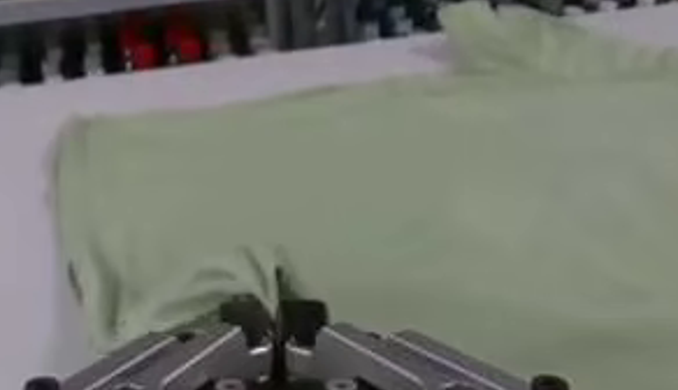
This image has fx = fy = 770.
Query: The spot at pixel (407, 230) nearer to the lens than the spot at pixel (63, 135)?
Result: yes
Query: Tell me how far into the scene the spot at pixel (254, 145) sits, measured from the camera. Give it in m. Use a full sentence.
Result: In this image, the depth of the spot at pixel (254, 145) is roughly 0.557 m.
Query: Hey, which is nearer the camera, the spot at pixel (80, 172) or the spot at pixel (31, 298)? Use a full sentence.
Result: Of the spot at pixel (31, 298) and the spot at pixel (80, 172), the one nearer the lens is the spot at pixel (31, 298).
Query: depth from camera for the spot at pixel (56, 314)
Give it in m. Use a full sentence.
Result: Along the camera's viewing axis, the spot at pixel (56, 314) is 0.418 m out.
